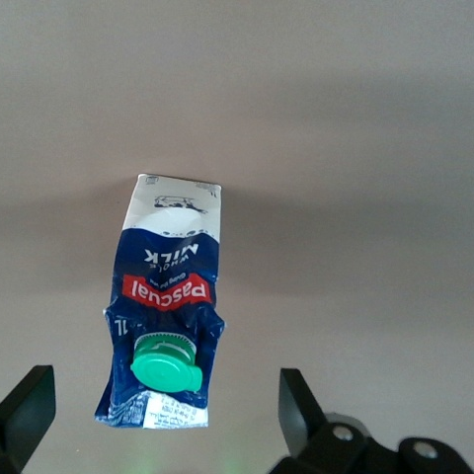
What's the camera depth reading for the green cap @ [164, 362]?
[A] 0.06 m
[B] 0.18 m
[C] 0.32 m
[D] 0.10 m
Answer: B
